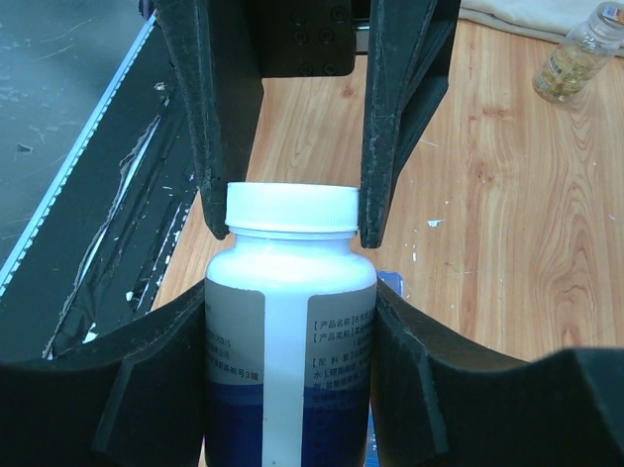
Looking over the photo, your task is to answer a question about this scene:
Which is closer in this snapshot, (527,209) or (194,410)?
(194,410)

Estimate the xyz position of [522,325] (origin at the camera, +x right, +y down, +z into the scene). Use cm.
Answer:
(18.6, 8.1, 34.0)

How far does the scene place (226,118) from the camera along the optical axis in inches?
4.57

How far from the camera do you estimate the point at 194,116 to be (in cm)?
10.9

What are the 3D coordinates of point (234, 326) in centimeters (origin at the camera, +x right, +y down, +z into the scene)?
(-1.9, 2.3, 9.4)

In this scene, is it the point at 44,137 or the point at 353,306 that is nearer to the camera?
the point at 353,306

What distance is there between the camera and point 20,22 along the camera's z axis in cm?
41.2

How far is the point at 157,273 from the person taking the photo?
328 millimetres

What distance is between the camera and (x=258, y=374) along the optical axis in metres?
0.093

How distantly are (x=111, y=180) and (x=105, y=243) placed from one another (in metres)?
0.062

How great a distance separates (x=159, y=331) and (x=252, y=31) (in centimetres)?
11.4

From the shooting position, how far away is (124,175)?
14.01 inches

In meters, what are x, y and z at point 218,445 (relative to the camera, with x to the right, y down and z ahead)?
(-0.025, 0.057, 0.102)

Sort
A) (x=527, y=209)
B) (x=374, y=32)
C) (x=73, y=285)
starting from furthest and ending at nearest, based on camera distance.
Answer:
(x=527, y=209), (x=73, y=285), (x=374, y=32)

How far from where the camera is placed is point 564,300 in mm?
353

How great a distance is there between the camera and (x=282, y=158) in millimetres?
383

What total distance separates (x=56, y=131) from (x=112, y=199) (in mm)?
98

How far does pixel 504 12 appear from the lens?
0.469 m

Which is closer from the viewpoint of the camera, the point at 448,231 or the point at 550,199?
the point at 448,231

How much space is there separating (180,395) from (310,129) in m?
0.341

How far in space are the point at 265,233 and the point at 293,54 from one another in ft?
0.297

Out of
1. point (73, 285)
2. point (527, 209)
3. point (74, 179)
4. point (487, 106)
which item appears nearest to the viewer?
point (73, 285)

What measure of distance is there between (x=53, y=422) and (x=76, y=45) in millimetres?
478
